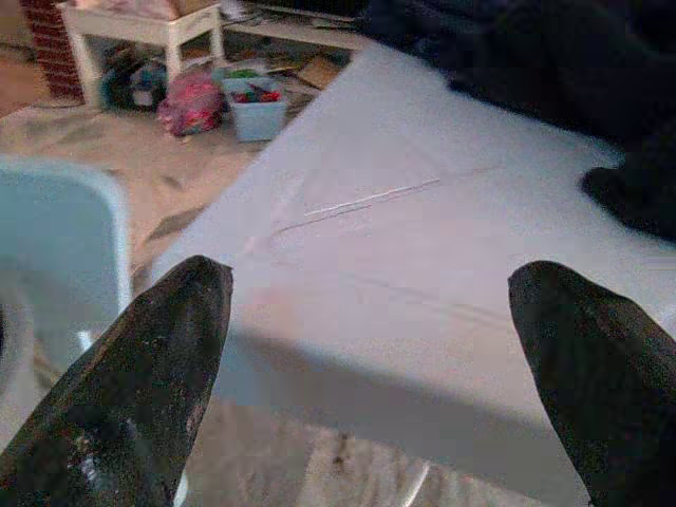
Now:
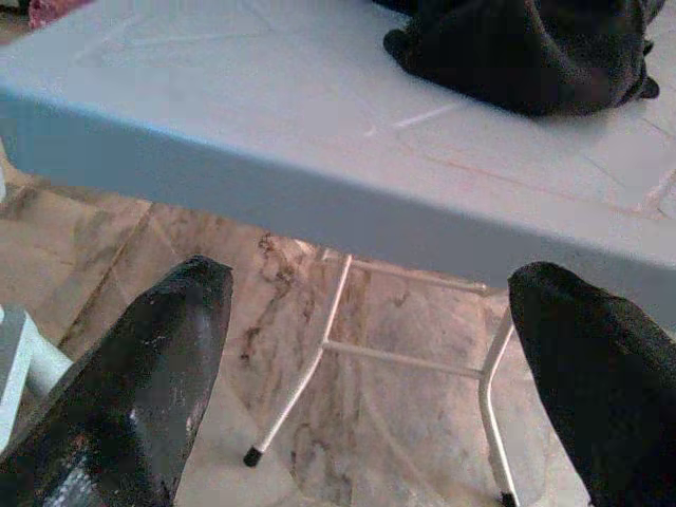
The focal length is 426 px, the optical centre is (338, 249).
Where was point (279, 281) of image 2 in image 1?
hidden
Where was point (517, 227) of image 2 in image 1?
out of view
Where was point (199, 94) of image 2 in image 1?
[397, 292]
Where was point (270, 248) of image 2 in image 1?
hidden
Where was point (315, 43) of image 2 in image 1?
[504, 188]
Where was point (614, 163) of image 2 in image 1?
out of view
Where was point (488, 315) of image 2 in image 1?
hidden
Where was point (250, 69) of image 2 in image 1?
[445, 239]
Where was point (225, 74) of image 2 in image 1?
[419, 252]
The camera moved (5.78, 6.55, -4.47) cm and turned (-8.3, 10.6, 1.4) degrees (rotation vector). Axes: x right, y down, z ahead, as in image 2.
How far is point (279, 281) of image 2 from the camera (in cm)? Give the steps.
Match in image 1: hidden, so can't triangulate
Depth ≈ 107.4 cm
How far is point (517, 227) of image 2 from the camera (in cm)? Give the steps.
Match in image 1: out of view, so can't triangulate
Depth ≈ 18.9 cm
